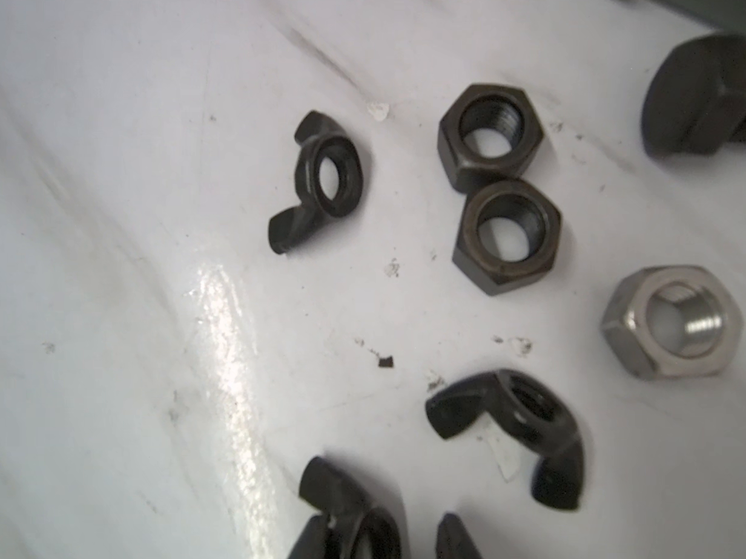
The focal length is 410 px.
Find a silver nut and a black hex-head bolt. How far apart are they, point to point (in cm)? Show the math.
Silver nut: pixel (679, 291), depth ≈ 9.5 cm
Black hex-head bolt: pixel (715, 100), depth ≈ 8.8 cm
Gap across the image ≈ 3.9 cm
Depth gap = 9.5 − 8.8 = 0.7 cm
Straight-line distance = √(gap across the image² + depth gap²) = √(3.9² + 0.7²) = 4.0 cm
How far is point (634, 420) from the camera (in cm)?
9.9
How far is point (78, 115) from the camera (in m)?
0.132
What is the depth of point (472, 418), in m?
0.095
